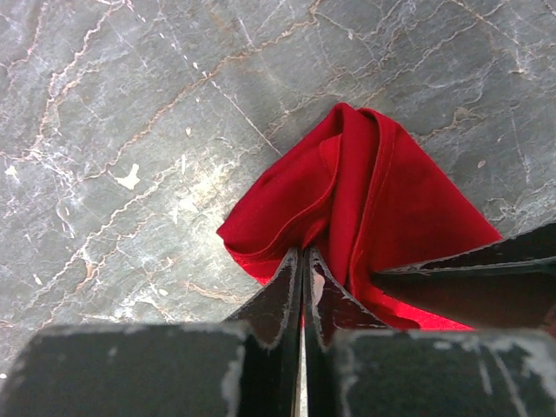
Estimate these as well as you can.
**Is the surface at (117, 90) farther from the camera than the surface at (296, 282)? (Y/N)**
Y.

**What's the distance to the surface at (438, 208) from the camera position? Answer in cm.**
14.8

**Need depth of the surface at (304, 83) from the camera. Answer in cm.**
14.3

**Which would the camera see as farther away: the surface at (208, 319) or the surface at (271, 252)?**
surface at (208, 319)

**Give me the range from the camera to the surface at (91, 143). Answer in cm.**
15.2

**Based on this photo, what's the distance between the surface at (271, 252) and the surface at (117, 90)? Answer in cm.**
8.5

